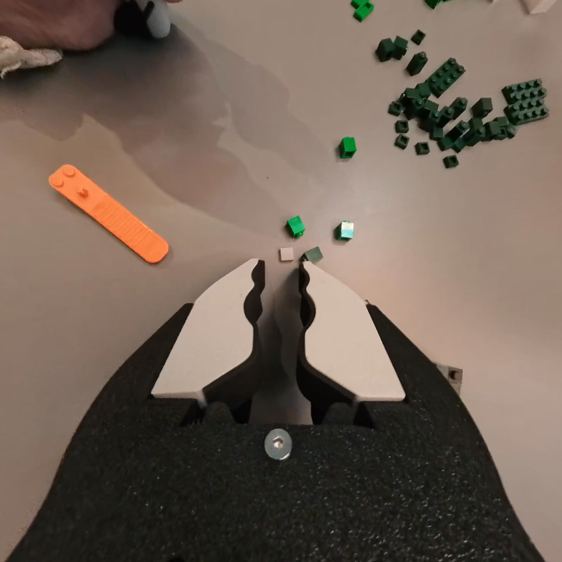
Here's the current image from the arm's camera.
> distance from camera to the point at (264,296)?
145 mm
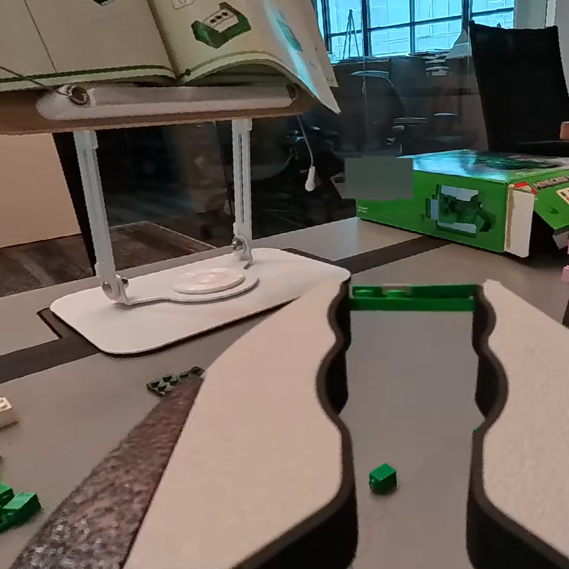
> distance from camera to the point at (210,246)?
3260 mm
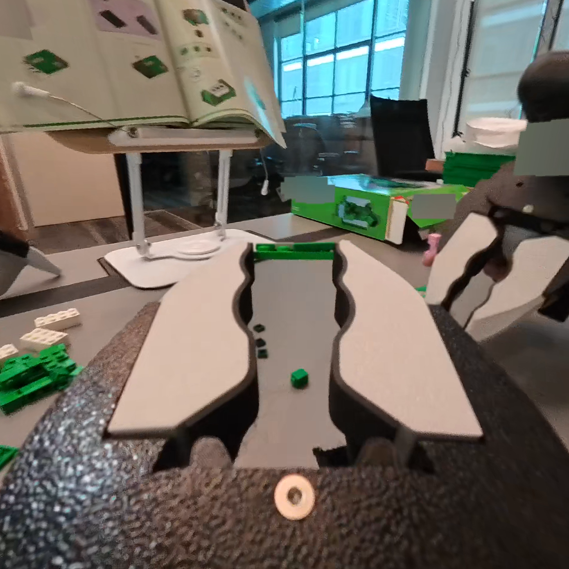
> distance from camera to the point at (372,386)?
71 mm
